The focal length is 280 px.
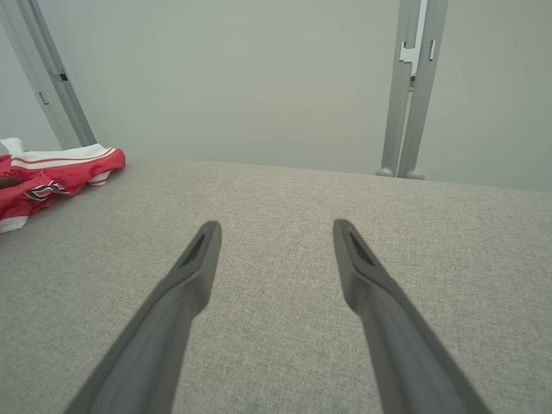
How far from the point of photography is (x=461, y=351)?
18.2cm

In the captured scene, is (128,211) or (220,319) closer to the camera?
(220,319)

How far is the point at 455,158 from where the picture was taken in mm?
617

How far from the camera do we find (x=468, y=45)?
0.51 meters

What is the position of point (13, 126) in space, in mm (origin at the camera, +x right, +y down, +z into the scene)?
(-717, -221, 729)

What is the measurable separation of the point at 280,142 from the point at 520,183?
0.53 metres

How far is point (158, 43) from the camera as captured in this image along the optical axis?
0.71 meters

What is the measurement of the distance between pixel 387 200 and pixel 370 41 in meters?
0.39

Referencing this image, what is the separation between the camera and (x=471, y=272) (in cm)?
23.2

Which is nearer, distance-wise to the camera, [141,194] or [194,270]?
[194,270]

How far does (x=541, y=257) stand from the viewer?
0.24 meters

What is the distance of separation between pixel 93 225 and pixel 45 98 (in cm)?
73.4

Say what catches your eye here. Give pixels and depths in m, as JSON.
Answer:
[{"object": "plain pale grey wall", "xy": [243, 74], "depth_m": 0.678}]

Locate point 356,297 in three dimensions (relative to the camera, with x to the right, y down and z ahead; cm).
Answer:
(2.4, 2.7, 8.5)

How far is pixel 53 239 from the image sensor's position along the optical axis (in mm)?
324

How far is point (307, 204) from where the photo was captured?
1.100 ft

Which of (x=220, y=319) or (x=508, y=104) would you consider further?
(x=508, y=104)

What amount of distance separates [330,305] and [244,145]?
0.64 metres
